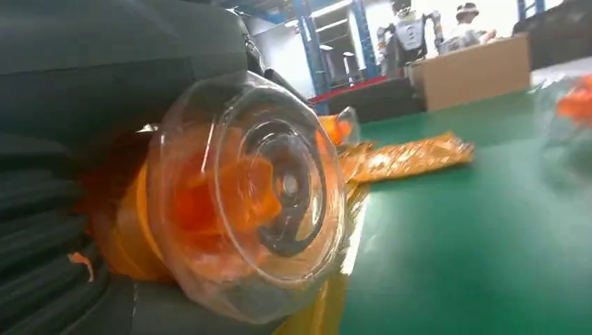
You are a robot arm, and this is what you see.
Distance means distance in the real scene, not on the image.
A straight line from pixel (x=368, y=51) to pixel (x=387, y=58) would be 0.857 m long.
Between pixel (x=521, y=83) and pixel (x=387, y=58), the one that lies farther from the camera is pixel (x=387, y=58).
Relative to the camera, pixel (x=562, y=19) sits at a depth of 1.303 m.
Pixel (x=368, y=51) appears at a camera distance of 2.229 m.
